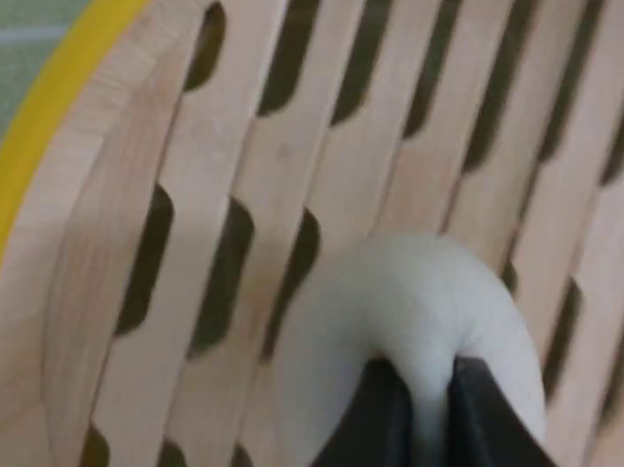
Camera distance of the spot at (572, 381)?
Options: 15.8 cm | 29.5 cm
15.8 cm
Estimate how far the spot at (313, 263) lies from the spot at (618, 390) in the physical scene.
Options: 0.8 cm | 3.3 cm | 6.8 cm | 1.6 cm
6.8 cm
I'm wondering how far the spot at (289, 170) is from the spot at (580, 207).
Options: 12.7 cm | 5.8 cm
5.8 cm
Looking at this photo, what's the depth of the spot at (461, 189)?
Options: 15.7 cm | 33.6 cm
15.7 cm
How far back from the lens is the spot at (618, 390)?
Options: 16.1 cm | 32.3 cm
16.1 cm
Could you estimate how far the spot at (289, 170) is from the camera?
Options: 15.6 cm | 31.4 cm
15.6 cm
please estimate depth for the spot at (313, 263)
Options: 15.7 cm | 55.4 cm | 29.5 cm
15.7 cm
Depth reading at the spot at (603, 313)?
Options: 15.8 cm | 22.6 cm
15.8 cm
